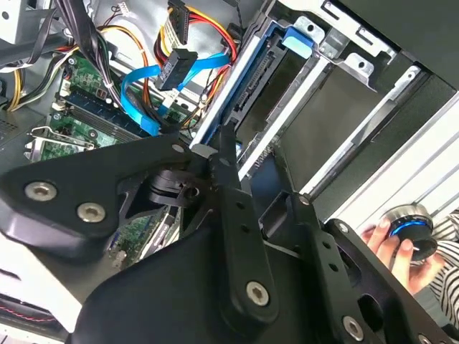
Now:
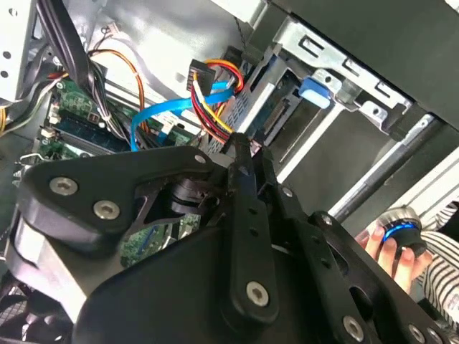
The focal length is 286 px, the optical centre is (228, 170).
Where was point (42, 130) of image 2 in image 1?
[53, 104]
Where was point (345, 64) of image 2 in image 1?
[324, 6]
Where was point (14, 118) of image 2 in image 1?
[28, 92]
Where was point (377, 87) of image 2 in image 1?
[358, 32]
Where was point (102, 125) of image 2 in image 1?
[109, 101]
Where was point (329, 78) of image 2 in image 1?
[311, 26]
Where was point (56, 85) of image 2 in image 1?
[68, 60]
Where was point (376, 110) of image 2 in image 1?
[362, 63]
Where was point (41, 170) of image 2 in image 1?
on the gripper
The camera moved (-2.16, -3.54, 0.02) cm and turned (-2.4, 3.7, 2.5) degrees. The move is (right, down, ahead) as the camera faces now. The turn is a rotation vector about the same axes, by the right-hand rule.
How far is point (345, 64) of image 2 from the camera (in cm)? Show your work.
In image 1: (324, 6)
Lens distortion: small
Without the rotation = (324, 6) rotated by (2.4, -3.7, -2.5) degrees = (299, -11)
Disparity in y = -11 - 64 = -75 px
Pixels from centre = -11 - 170 = -181 px
Depth = (focal length * move down - pixels from centre * move ahead) / disparity = (286 * (-3.54) - (-181) * 0.02) / (-75) = (-1012.44 - (-3.62)) / (-75) = -1008.82 / (-75) = 13.5 cm
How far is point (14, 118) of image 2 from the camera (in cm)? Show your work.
In image 1: (28, 92)
Lens distortion: small
Without the rotation = (28, 92) rotated by (2.4, -3.7, -2.5) degrees = (-7, 85)
Disparity in y = 85 - 118 = -33 px
Pixels from centre = 85 - 170 = -85 px
Depth = (focal length * move down - pixels from centre * move ahead) / disparity = (286 * (-3.54) - (-85) * 0.02) / (-33) = (-1012.44 - (-1.7)) / (-33) = -1010.74 / (-33) = 30.6 cm
